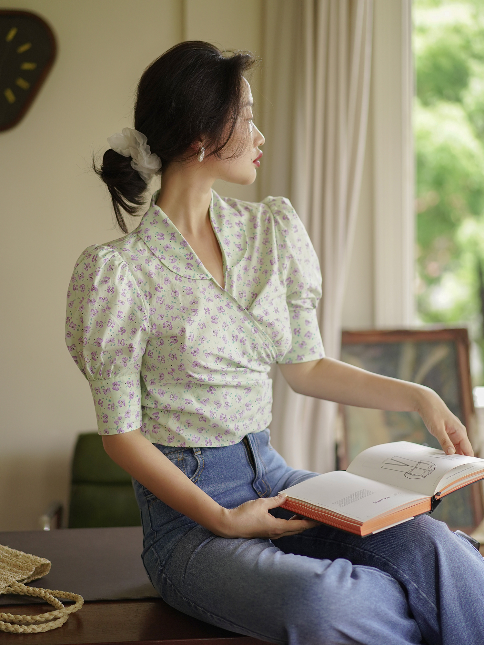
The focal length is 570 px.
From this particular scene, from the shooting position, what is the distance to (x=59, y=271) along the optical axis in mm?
2293

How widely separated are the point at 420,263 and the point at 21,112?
493 cm

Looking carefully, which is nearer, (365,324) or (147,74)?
(147,74)

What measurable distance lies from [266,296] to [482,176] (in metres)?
5.28

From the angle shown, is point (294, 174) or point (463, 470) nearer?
point (463, 470)

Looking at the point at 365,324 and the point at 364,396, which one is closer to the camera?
the point at 364,396

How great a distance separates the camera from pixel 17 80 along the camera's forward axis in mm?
2189

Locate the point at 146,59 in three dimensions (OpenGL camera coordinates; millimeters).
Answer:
(-379, 1039, -2262)

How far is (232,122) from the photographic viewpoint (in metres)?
1.19

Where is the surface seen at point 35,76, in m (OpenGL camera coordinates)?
(-0.79, 0.95, -2.20)

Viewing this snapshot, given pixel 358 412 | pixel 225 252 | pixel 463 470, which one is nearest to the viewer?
pixel 463 470

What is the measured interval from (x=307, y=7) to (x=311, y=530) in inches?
70.3

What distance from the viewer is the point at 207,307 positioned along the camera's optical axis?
3.89 ft

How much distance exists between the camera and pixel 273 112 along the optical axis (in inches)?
87.4

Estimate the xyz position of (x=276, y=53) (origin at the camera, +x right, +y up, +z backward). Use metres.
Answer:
(0.13, 1.03, -2.19)

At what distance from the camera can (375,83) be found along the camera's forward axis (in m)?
2.30

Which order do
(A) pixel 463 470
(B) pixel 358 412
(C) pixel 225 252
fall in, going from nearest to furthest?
(A) pixel 463 470 → (C) pixel 225 252 → (B) pixel 358 412

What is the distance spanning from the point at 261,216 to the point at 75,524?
1381 millimetres

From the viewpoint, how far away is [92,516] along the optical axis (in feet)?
6.82

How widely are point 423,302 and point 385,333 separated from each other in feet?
14.0

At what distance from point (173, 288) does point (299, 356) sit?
14.0 inches

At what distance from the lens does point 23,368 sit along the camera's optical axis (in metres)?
2.30

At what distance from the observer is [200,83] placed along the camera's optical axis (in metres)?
1.14
